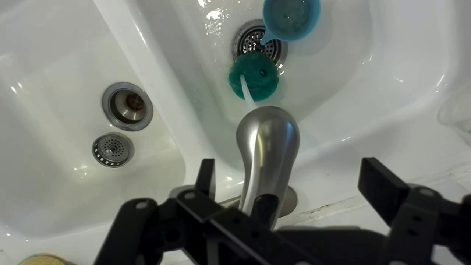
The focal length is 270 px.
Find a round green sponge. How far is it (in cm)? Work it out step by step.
Position in the image: (254, 75)
Edges: (229, 70), (278, 81)
Apparent size = √((278 − 229)² + (81 − 70)²) = 50 px
Real size ≈ 10.1 cm
Distance from the camera = focal length × real size ÷ apparent size = 270 × 10.1 ÷ 50 = 54.5 cm
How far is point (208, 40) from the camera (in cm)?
53.8
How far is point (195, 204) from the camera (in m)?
0.110
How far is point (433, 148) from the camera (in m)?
0.402
